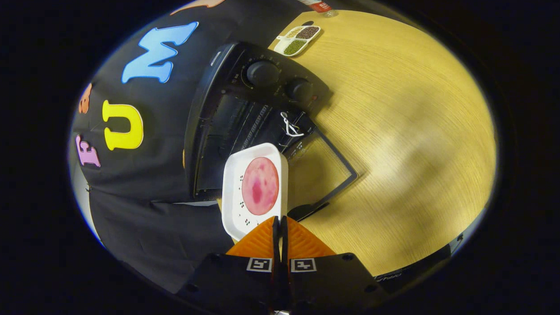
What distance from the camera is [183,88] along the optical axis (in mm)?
418

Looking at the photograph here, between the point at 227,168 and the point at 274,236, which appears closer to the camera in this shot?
the point at 274,236

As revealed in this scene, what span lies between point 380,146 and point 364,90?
0.114m

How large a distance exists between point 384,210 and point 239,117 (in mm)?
390

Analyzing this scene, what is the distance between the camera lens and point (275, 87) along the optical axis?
6.81 inches

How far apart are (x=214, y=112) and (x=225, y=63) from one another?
0.244ft

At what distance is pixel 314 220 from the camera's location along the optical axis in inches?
10.32

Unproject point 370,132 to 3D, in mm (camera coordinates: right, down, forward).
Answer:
(138, -44, 185)

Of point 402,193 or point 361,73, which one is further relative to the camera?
point 361,73

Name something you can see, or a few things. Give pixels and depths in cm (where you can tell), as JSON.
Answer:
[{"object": "pink food", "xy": [260, 186]}, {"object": "toaster oven", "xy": [245, 107], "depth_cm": 33.3}, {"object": "white tray", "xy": [233, 192], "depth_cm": 23.5}]

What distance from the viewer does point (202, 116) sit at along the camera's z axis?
158 millimetres

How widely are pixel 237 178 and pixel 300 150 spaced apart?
129 mm

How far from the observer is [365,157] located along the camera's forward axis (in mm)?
193

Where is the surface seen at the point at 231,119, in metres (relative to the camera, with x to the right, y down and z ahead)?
(-0.135, -0.120, 0.369)

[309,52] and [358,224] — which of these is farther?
[309,52]

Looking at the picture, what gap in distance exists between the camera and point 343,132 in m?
0.225

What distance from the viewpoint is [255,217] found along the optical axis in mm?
182

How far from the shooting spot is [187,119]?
520 mm
